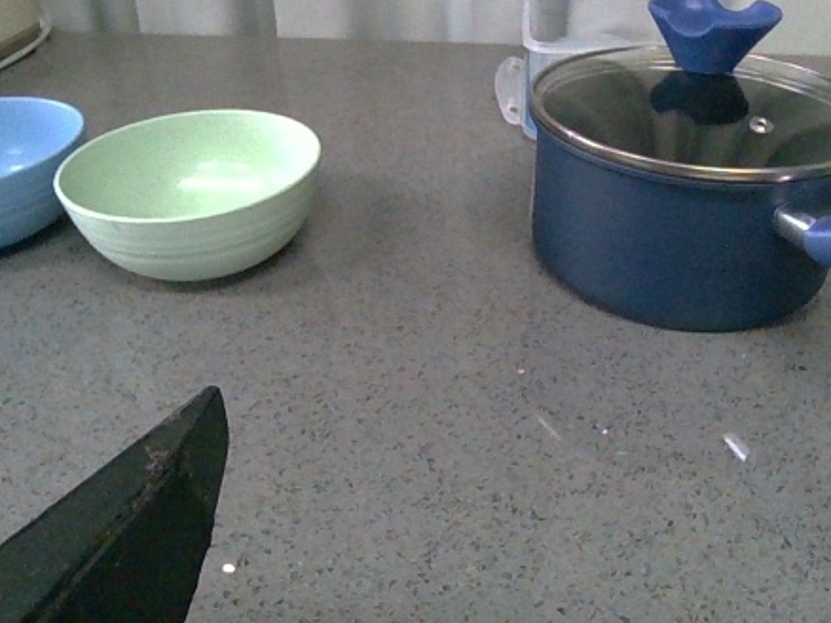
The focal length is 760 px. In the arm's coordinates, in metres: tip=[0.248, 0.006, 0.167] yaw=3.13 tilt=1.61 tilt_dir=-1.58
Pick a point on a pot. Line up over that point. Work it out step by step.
Pot: at (691, 219)
Spot straight below the gripper: below the picture
Gap right in the picture ≈ 0.088 m
Gap up in the picture ≈ 0.215 m
Picture right, in the arm's axes = (cos(yaw), sin(yaw)) = (cos(3.13), sin(3.13)) = (-1.000, 0.012)
Picture up, in the arm's axes = (-sin(yaw), cos(yaw)) = (-0.012, -1.000)
Move = gap right × picture right + gap up × picture up = 0.088 × (-1.000, 0.012) + 0.215 × (-0.012, -1.000) = (-0.091, -0.214) m
Target = tip + move = (0.248, 0.006) + (-0.091, -0.214) = (0.157, -0.208) m
Distance to move = √((-0.091)² + (-0.214)²) = 0.233 m
Lined up to begin with (within 0.02 m)? 0.233 ≥ 0.02, so no
